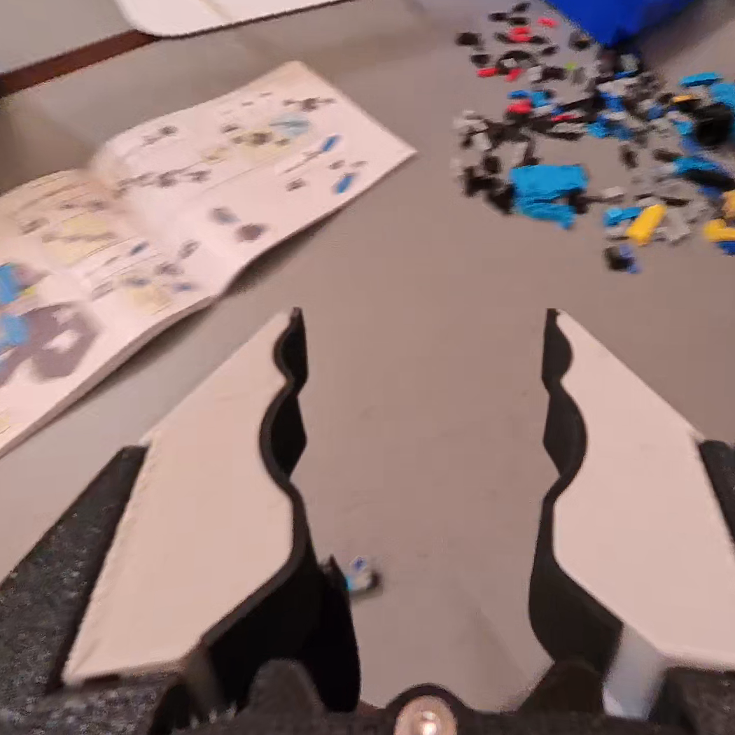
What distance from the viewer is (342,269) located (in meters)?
0.376

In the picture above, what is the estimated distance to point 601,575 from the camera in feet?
0.220

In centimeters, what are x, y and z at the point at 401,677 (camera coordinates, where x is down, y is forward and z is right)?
(15.4, 27.9, 1.9)

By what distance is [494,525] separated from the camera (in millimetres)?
312

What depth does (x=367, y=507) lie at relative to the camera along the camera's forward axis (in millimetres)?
313

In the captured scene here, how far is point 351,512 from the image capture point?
1.023 ft

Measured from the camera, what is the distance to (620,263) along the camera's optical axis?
38.5 centimetres

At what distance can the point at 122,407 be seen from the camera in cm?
32.9

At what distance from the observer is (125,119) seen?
41.5cm

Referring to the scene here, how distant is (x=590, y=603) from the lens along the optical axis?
6.5 centimetres
